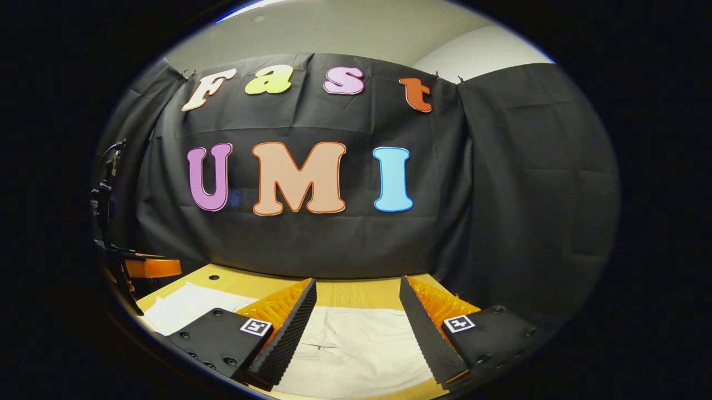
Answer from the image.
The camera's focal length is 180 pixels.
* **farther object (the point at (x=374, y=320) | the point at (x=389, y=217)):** the point at (x=389, y=217)
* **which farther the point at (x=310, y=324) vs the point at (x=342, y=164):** the point at (x=342, y=164)
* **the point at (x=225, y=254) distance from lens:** 0.53 m
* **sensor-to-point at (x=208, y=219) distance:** 0.49 m
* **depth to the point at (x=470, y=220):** 0.77 m
